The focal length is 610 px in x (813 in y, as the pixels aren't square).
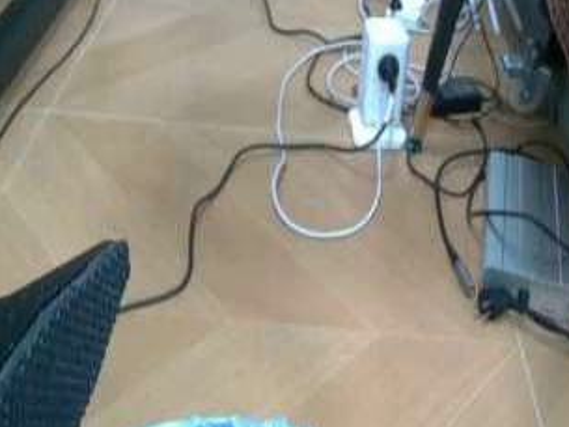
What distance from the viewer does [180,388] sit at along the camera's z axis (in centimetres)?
74.4

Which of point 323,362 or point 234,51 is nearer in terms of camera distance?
point 323,362

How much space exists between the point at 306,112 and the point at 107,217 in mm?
422

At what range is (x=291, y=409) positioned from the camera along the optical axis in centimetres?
72.9

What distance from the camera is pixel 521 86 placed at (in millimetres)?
1204

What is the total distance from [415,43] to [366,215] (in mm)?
563

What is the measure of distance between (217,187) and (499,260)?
0.461 m

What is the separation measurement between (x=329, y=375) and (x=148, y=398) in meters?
0.225

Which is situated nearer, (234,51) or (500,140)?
(500,140)

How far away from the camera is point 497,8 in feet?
4.538

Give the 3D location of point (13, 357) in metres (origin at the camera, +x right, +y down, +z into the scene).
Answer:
(-0.043, 0.017, 0.098)

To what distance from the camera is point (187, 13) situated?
4.797 ft

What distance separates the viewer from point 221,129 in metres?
1.137

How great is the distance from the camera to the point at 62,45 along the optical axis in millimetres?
1327

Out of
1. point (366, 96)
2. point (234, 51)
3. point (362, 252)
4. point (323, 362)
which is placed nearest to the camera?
point (323, 362)

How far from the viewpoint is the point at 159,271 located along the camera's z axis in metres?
0.878

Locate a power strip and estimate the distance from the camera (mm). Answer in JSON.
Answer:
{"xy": [379, 58], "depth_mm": 1051}

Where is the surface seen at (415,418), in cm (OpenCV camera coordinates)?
(16.2, 19.0, 72.5)
